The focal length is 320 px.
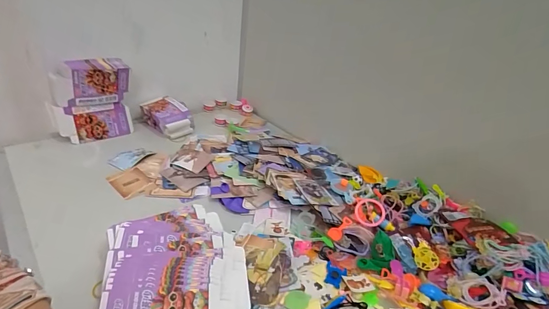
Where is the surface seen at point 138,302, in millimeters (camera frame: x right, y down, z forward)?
(-156, 170, 367)

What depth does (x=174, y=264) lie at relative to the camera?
0.408 metres

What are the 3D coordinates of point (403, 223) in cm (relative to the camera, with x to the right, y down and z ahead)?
(22.9, 12.2, 56.6)

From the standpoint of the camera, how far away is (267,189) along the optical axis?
0.610 m

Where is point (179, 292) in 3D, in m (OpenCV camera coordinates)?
(-0.113, 0.165, 0.380)

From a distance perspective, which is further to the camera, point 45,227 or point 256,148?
point 256,148

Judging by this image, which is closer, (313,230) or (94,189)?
(313,230)

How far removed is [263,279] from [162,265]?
0.138 metres

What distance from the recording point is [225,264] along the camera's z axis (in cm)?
42.5

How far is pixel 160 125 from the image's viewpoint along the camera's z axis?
0.765m

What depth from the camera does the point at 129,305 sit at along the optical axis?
364 mm

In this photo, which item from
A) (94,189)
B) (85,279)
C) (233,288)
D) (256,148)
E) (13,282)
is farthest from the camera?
(256,148)

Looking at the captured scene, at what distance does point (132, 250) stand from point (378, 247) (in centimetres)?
35.2

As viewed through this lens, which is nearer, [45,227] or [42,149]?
[45,227]

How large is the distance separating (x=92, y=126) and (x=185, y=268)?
0.478 metres

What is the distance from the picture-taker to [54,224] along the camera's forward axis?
568 mm

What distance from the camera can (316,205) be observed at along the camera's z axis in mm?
556

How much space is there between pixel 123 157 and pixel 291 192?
366mm

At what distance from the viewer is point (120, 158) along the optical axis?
2.186 ft

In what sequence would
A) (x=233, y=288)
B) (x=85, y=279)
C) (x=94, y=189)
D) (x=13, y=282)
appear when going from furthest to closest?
(x=94, y=189) > (x=85, y=279) > (x=233, y=288) > (x=13, y=282)

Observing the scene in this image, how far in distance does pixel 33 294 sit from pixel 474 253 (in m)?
0.548

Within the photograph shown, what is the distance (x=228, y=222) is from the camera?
54.9 centimetres

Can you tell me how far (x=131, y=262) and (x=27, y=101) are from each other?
0.679 m
